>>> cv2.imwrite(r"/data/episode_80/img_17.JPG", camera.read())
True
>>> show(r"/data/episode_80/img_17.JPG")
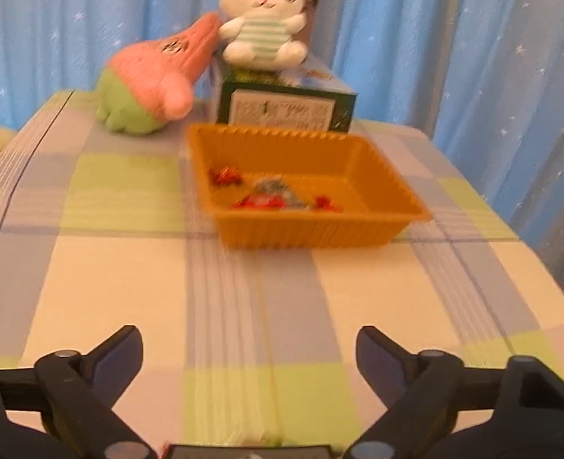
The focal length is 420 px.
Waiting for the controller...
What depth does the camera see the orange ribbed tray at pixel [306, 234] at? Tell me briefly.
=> Somewhere near 47.3cm.
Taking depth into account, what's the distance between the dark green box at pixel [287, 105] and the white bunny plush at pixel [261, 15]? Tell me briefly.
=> ~13.9cm
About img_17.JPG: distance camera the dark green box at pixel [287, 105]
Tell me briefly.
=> 59.4cm, roughly.
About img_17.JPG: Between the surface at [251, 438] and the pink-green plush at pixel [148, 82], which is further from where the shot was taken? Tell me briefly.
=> My answer is the pink-green plush at pixel [148, 82].
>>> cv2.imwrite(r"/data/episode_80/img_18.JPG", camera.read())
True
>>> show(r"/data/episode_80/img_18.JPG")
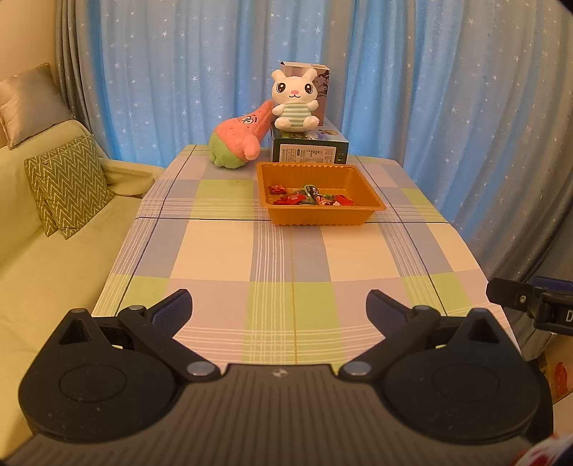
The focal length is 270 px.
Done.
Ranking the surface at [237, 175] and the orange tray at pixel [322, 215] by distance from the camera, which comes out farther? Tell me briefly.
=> The surface at [237, 175] lies farther out.
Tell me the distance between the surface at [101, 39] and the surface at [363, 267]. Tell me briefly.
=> Approximately 153.6cm.
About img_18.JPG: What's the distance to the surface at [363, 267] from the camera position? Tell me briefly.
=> Close to 51.2cm.
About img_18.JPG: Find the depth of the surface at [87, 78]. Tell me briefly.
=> 98.9cm.
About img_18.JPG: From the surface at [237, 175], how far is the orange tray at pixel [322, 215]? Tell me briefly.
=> Straight line: 31.3cm.
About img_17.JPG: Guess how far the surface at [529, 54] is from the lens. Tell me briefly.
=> Looks like 80.4cm.
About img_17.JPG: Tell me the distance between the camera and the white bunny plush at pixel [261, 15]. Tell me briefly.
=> Estimated at 54.5cm.
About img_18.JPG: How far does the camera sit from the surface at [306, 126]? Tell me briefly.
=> The depth is 67.5cm.
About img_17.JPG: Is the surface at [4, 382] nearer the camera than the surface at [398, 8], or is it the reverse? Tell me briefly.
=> The surface at [4, 382], it seems.
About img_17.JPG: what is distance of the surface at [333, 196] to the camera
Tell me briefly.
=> I'd say 60.1cm.
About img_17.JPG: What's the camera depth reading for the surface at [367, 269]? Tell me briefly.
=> It's 49.8cm away.
